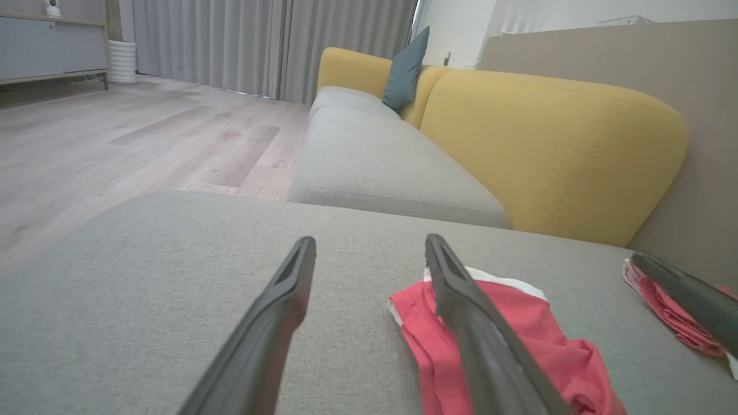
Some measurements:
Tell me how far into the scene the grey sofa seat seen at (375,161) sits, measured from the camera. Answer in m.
About 0.738 m
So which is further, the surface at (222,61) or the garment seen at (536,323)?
The surface at (222,61)
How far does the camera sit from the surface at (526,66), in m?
About 1.277 m
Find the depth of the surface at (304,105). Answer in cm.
About 332.2 cm
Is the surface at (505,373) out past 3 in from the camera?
No
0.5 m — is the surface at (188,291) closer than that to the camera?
Yes
